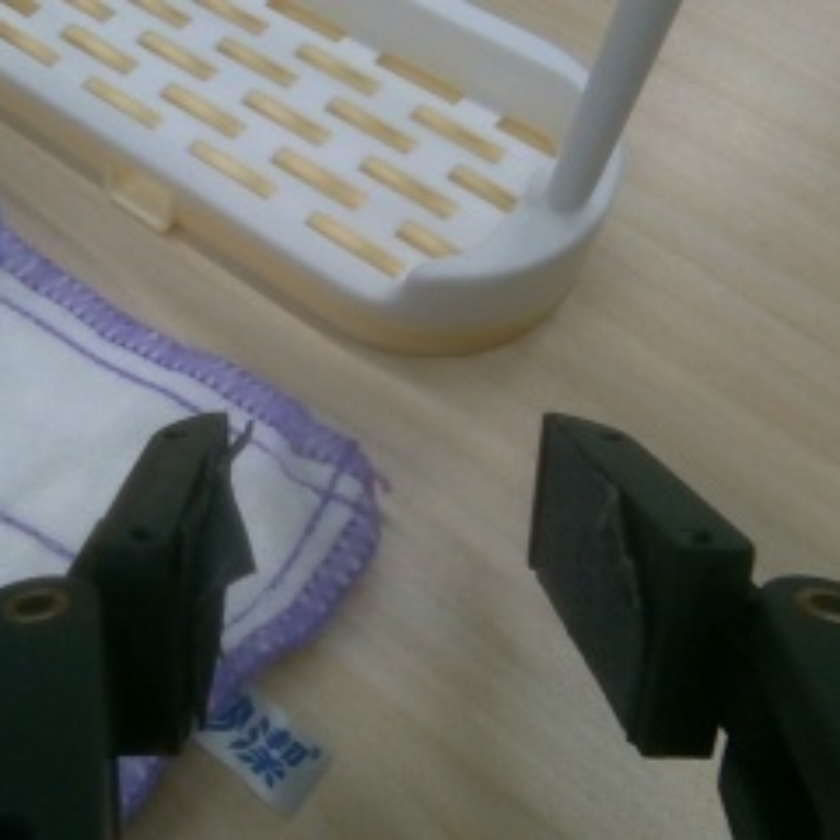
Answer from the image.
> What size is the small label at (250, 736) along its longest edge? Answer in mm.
Approximately 19mm
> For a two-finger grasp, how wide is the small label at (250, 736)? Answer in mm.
Approximately 11mm
